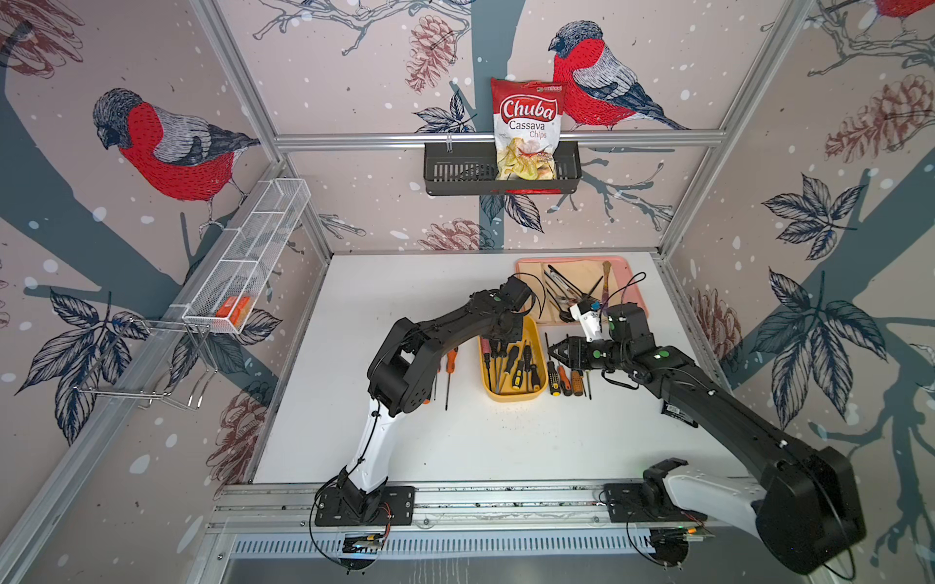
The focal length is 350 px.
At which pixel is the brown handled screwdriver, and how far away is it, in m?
(578, 385), 0.901 m
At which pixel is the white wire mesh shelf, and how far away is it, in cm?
(228, 284), 74.1 cm
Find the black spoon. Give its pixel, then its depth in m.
(586, 299), 1.095 m
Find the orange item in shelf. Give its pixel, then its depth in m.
(241, 306), 0.679 m
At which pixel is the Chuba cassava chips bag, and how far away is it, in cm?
(528, 114), 83.0 cm
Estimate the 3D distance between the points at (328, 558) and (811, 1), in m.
1.466
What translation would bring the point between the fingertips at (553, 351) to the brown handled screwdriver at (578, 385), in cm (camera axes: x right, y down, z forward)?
8.2, 10.4, 8.7
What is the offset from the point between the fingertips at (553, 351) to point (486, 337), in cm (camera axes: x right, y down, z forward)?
-15.3, -2.1, 7.5
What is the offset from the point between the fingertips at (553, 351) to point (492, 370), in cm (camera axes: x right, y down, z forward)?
-13.5, 7.5, 12.5
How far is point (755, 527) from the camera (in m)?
0.448
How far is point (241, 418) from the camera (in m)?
0.836
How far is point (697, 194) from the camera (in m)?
1.062
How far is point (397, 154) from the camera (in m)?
1.017
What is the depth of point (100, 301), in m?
0.543
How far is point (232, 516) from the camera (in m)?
0.744
